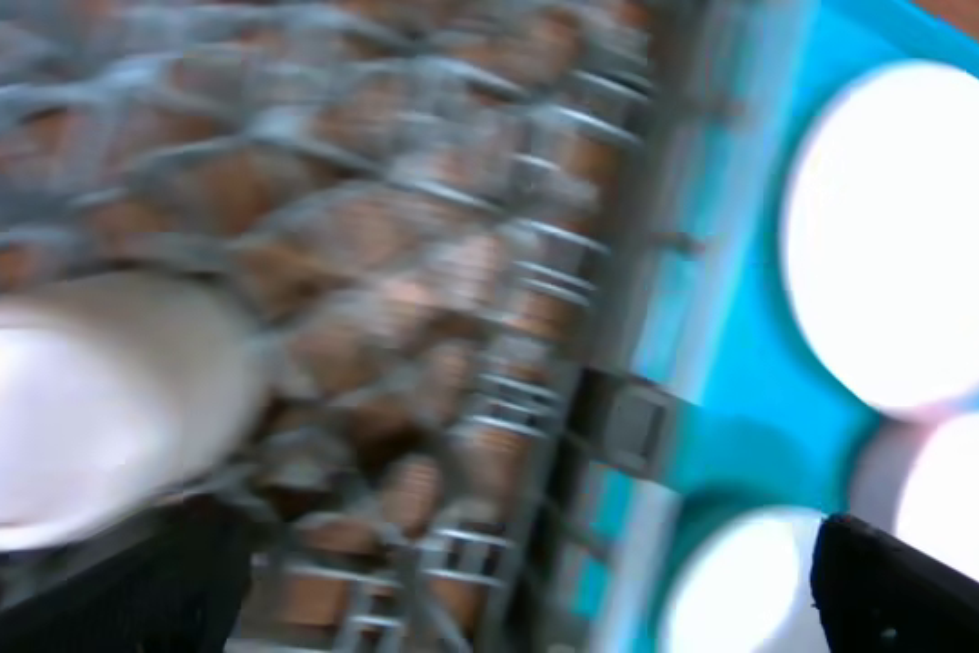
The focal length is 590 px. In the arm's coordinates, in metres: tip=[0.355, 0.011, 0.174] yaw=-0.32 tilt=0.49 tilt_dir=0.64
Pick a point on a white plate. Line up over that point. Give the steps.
White plate: at (920, 229)
Spot straight below the gripper: (415, 379)
Offset right in the picture ≈ 0.287 m
Offset up in the picture ≈ 0.078 m
Picture right, in the arm's axes = (cos(yaw), sin(yaw)) = (cos(-0.32), sin(-0.32)) = (0.949, -0.315)
Picture up, in the arm's axes = (-sin(yaw), cos(yaw)) = (0.315, 0.949)
Move = offset right * picture right + offset up * picture up = 0.287 * (0.949, -0.315) + 0.078 * (0.315, 0.949) = (0.297, -0.016) m
New position = tip + move = (0.355, 0.011) + (0.297, -0.016) = (0.652, -0.005) m
Distance to move = sqrt(0.297^2 + (-0.016)^2) = 0.297 m
Lined up before moving (within 0.02 m)? 0.297 >= 0.02, so no
